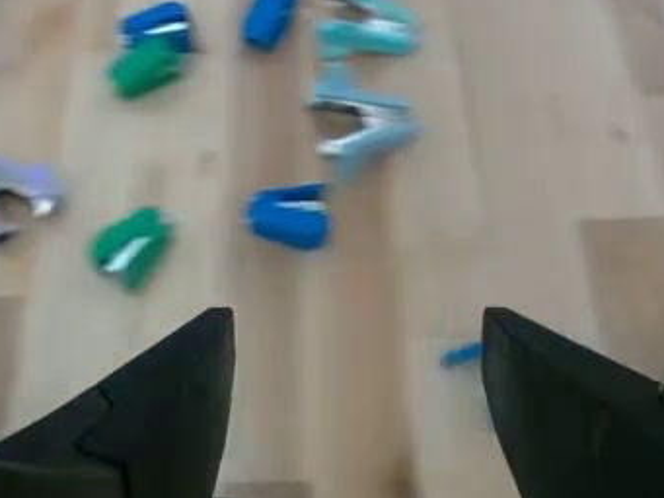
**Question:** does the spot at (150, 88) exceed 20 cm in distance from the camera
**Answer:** yes

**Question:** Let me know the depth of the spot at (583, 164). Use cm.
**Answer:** 32.5

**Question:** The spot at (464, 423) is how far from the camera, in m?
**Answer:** 0.271

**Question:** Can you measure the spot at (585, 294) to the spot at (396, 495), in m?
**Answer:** 0.125

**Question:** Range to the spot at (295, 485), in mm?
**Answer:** 260

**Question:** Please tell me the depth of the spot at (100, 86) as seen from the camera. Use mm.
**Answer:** 344

